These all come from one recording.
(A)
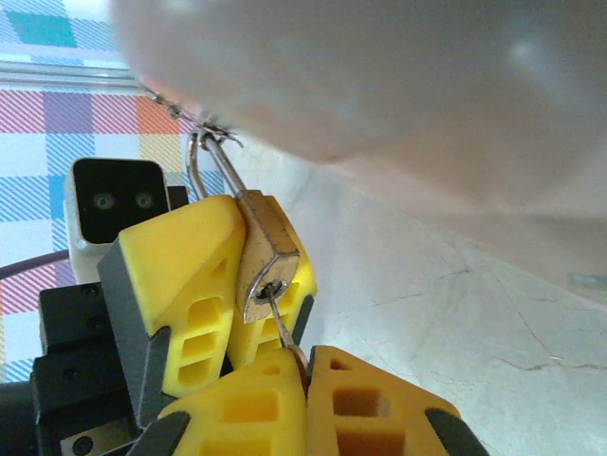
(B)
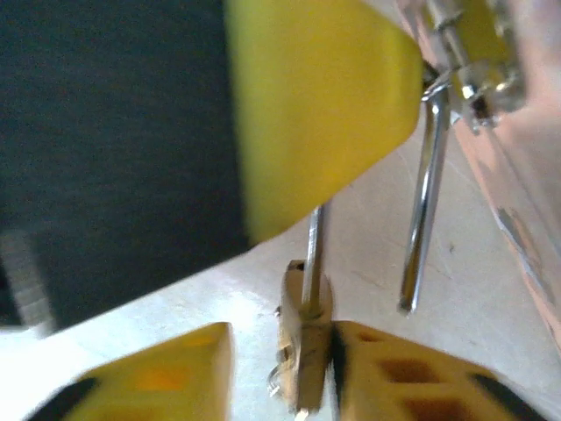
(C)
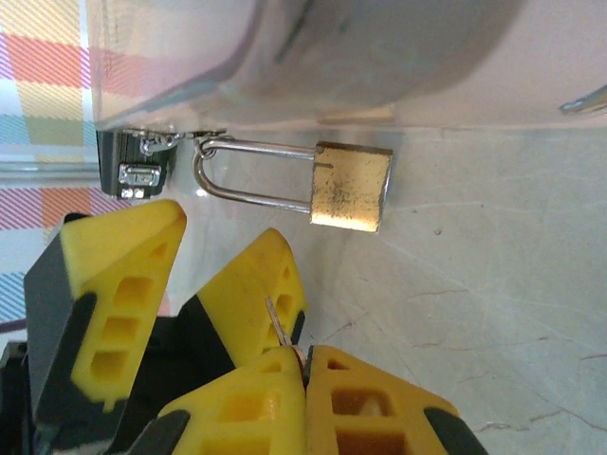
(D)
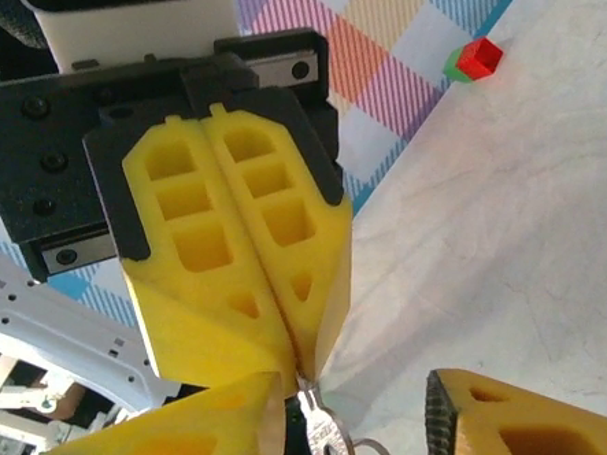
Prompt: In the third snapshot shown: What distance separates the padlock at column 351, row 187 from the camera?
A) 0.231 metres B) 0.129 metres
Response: B

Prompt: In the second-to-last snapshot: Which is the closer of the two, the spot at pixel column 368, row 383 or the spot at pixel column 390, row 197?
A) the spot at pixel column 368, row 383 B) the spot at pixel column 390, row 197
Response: A

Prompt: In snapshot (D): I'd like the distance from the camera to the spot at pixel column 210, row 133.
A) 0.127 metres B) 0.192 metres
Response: A

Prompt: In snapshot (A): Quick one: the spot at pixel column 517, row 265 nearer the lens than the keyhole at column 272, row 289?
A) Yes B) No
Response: B

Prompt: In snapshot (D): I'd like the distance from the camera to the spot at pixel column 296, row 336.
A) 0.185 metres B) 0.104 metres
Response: B

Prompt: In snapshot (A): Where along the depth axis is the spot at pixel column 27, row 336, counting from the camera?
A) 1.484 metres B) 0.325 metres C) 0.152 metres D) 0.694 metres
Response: D

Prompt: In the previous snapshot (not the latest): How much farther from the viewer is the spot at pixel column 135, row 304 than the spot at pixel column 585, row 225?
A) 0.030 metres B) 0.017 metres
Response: A

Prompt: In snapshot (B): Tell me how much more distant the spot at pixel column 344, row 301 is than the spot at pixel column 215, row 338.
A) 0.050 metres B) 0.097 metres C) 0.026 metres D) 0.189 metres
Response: A

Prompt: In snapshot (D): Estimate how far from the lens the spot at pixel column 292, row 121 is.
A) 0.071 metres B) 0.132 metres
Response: B

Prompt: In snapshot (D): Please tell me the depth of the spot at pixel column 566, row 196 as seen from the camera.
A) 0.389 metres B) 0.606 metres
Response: A

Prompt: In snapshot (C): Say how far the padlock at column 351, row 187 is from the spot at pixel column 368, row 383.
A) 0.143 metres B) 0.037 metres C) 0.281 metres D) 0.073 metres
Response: D

